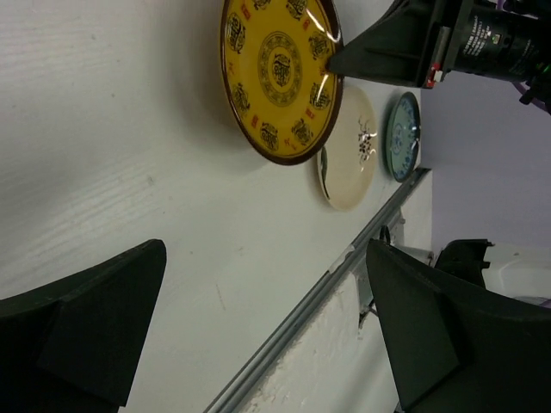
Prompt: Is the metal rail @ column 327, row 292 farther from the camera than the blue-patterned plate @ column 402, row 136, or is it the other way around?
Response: blue-patterned plate

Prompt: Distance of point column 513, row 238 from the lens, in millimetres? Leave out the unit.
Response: 739

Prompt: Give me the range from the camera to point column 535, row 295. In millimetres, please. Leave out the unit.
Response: 413

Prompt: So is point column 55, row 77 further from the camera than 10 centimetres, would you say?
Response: Yes.

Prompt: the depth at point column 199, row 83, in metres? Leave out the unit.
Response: 0.242

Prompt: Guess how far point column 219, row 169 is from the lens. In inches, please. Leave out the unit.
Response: 10.6

